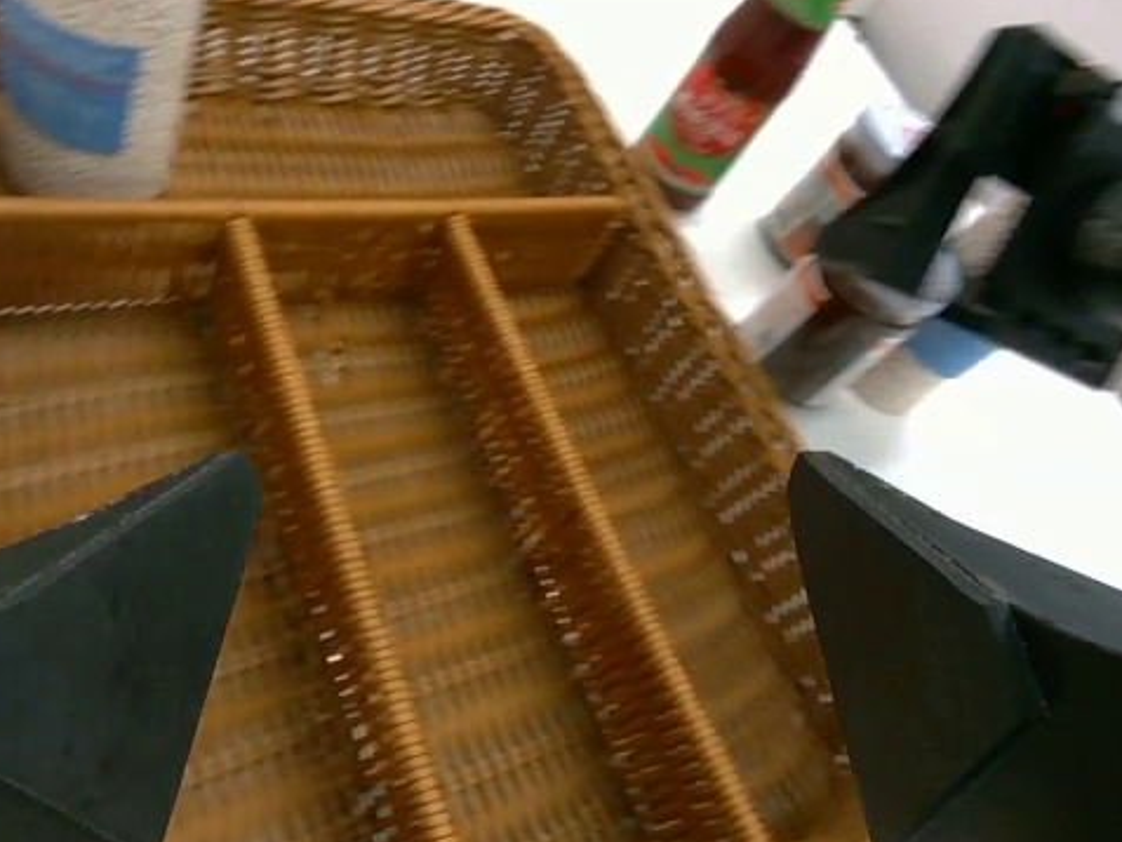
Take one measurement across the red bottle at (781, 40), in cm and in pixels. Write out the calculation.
Physical size: about 4.3 cm
Opposite edges: (736, 9), (808, 58)
Size in pixels = sqrt((808 - 736)^2 + (58 - 9)^2) = 87 px
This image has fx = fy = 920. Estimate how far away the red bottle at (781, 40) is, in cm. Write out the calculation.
Depth = focal length * physical size / size in pixels = 920 * 4.3 / 87 = 45.5 cm
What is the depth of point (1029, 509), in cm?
51.5
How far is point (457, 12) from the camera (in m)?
0.430
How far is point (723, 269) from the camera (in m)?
0.511
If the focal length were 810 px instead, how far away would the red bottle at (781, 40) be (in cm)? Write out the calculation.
Depth = focal length * physical size / size in pixels = 810 * 4.3 / 87 = 40.0 cm
